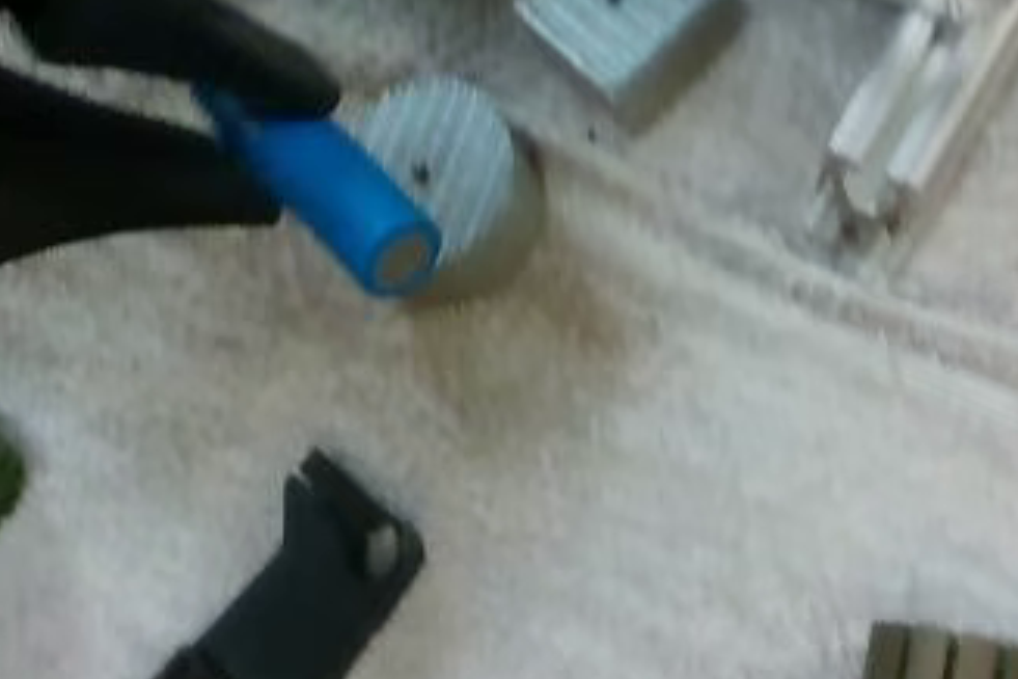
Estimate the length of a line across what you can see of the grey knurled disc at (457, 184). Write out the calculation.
Real size ≈ 5.7 cm
Opposite edges: (417, 79), (497, 285)
Size in pixels = √((497 - 417)² + (285 - 79)²) = 221 px
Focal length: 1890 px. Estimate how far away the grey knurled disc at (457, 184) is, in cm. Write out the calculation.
Depth = focal length × real size / size in pixels = 1890 × 5.7 / 221 = 48.7 cm
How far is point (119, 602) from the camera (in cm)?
50.3
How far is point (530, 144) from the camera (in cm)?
50.2
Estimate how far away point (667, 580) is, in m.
0.460
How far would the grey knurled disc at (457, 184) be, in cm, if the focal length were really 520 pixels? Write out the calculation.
Depth = focal length × real size / size in pixels = 520 × 5.7 / 221 = 13.4 cm
